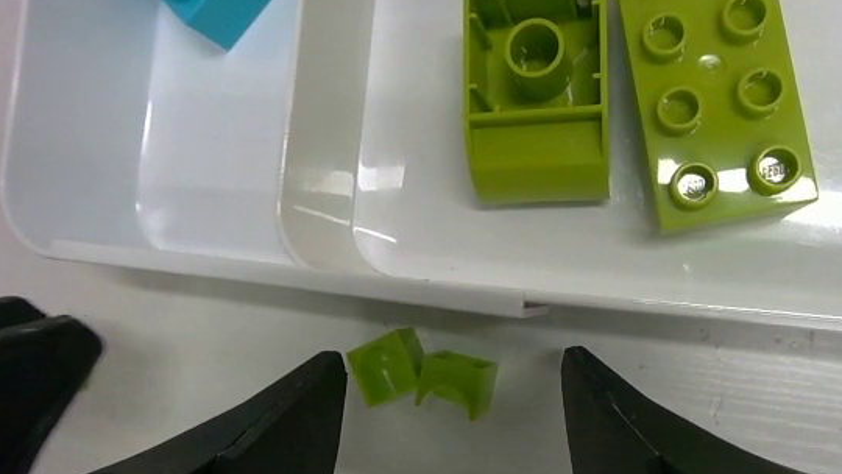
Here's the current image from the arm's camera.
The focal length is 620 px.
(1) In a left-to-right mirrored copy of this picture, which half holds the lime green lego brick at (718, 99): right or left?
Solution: Left.
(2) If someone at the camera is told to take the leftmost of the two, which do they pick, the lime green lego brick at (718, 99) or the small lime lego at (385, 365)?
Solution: The small lime lego.
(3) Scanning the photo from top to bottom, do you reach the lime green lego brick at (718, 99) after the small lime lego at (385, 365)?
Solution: No.
